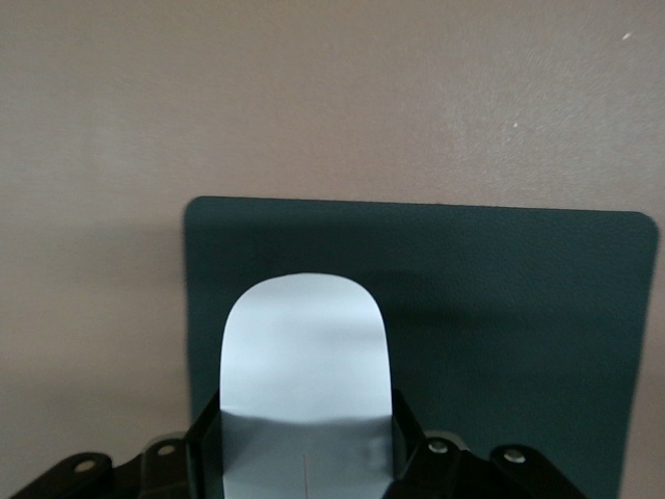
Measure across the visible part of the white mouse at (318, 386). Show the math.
True span: about 5.9 cm
Endpoints: (219, 391), (390, 383)
Apparent span = sqrt((390 - 219)^2 + (391 - 383)^2) = 171 px
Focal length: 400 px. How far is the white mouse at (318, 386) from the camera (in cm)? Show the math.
Distance from the camera = focal length * true span / apparent span = 400 * 5.9 / 171 = 13.8 cm
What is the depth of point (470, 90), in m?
0.16
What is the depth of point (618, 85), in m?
0.16
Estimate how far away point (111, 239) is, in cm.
19.8
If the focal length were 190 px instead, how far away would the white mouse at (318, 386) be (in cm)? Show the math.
Distance from the camera = focal length * true span / apparent span = 190 * 5.9 / 171 = 6.6 cm
